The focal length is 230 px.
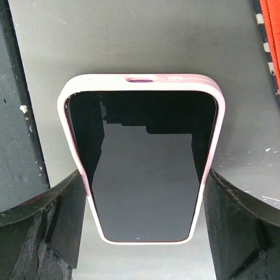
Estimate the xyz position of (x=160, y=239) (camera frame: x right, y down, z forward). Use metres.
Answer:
(0.017, 0.080, 0.182)

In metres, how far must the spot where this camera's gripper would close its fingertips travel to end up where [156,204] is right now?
0.02

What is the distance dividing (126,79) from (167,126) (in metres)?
0.03

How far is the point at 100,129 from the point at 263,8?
3.25 inches

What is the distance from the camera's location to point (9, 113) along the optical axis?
0.392 ft

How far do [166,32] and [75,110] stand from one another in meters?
0.05

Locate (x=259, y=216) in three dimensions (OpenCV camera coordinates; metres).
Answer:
(0.040, 0.025, 0.073)

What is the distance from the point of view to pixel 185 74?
0.10 metres

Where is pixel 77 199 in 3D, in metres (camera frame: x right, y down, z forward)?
(-0.032, 0.031, 0.121)

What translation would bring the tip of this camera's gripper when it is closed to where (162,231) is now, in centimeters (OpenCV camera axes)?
(1.2, 4.8, 2.4)

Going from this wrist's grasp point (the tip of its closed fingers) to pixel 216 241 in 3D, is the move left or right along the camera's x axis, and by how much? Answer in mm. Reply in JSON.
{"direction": "right", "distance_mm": 34}

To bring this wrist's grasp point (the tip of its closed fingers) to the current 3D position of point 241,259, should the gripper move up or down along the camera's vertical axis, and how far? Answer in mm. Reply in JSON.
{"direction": "down", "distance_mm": 23}

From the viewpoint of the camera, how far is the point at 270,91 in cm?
10.6

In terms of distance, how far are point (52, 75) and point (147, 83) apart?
4.4 centimetres

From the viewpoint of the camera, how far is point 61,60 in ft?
0.33

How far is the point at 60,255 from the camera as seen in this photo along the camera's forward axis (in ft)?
0.31

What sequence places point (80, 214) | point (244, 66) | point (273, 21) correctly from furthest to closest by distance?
point (80, 214) → point (244, 66) → point (273, 21)

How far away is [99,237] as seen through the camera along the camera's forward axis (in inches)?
8.44

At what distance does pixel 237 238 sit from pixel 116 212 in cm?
9.2

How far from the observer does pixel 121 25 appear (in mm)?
90

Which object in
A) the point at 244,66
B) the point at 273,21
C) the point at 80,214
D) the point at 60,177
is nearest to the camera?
the point at 273,21

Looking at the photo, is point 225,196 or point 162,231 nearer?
point 225,196

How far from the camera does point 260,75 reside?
101mm

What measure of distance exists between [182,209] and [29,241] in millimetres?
105

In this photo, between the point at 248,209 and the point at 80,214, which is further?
the point at 80,214

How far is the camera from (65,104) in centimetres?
10.4

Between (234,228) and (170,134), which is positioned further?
(170,134)
